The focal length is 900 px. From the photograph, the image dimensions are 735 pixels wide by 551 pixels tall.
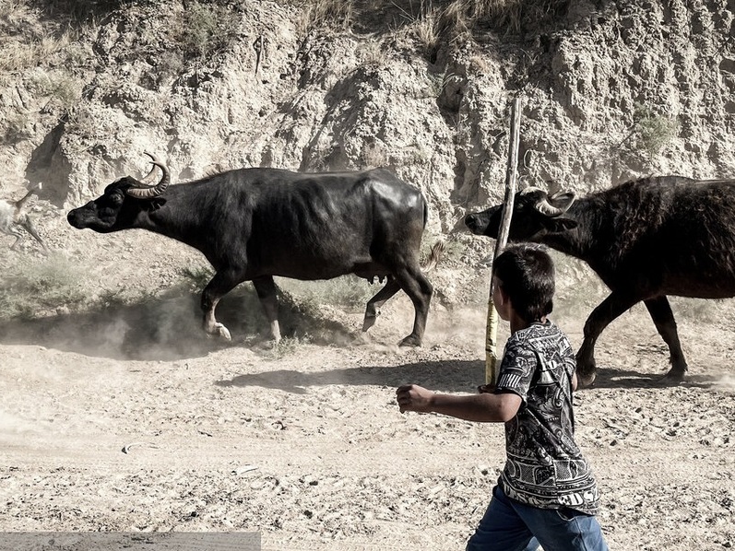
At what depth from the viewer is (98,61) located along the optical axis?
49.2 ft

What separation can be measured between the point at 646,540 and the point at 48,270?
857cm

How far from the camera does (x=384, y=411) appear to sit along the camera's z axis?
806 cm

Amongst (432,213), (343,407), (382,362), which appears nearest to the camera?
(343,407)

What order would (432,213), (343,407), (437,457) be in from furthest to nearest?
(432,213) > (343,407) > (437,457)

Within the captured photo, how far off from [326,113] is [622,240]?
6.35 m

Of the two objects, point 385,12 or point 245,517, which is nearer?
point 245,517

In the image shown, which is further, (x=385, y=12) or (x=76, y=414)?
(x=385, y=12)

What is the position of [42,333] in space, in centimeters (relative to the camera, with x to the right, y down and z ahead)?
(-376, 67, 1071)

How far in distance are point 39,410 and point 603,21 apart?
10096mm

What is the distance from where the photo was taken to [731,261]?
8.24 m

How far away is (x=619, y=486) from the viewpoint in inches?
239

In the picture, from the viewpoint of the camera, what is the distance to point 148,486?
20.6 feet

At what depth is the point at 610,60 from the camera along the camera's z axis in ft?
44.5

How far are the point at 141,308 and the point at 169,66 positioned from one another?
5.14 m

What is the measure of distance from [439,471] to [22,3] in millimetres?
13206

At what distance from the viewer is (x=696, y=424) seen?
7391 mm

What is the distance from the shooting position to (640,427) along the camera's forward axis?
7.38m

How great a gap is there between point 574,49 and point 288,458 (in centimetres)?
910

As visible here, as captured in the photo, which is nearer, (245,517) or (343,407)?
(245,517)

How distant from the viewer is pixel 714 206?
8430 millimetres

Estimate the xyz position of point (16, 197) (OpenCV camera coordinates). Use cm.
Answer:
(-512, -114, 1350)

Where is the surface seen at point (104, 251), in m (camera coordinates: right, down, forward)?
(-3.65, -0.34, 12.78)
